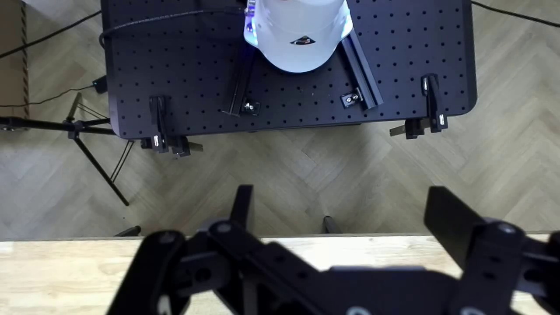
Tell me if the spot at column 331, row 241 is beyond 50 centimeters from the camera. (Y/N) Y
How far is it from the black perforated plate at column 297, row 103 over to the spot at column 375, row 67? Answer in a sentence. In the real scene, the black perforated plate at column 297, row 103 and the spot at column 375, row 67 are separated by 17.9 centimeters, point to point.
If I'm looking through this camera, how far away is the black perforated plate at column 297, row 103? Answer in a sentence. The depth of the black perforated plate at column 297, row 103 is 67.5 centimeters.
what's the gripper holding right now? nothing
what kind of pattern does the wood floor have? herringbone
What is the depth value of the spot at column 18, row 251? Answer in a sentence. In this image, the depth of the spot at column 18, row 251 is roughly 67.9 centimeters.
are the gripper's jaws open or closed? open
